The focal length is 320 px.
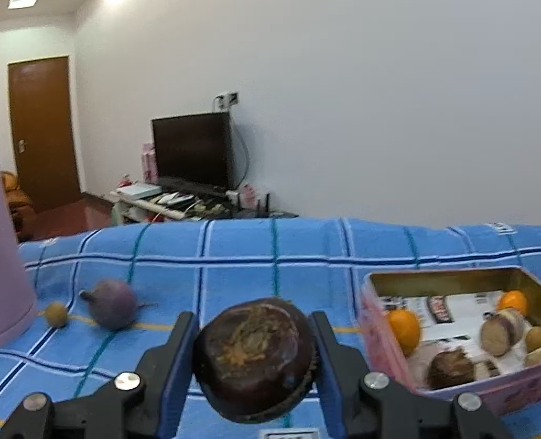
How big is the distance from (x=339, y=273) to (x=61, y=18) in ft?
16.458

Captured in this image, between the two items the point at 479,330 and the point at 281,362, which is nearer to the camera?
the point at 281,362

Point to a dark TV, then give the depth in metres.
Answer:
(192, 152), 1.930 metres

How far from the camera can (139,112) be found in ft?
8.294

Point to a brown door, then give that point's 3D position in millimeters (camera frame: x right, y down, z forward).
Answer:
[44, 133], at (-2962, -1201, 3376)

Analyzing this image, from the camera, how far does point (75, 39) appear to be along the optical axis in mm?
3323

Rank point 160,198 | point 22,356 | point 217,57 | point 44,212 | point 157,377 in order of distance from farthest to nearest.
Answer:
1. point 44,212
2. point 160,198
3. point 217,57
4. point 22,356
5. point 157,377

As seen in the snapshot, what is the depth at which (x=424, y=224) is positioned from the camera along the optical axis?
127.2cm

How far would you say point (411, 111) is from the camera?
1188 millimetres

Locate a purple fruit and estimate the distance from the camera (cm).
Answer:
(112,303), 26.2 cm

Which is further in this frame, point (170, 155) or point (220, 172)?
point (170, 155)

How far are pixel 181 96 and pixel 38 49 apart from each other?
2986 millimetres

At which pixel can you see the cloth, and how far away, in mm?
[209, 280], 325 mm

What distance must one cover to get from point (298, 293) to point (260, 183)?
5.044ft

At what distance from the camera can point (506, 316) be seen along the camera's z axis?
0.217 metres

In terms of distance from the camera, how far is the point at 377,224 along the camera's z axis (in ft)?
1.204

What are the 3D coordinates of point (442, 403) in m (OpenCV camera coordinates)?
(0.046, 0.047, 0.065)

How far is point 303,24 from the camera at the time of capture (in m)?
1.379

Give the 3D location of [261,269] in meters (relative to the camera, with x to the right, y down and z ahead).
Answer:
(-0.009, 0.052, 0.331)

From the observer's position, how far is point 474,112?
1013mm

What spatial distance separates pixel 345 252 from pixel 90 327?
10.96 inches
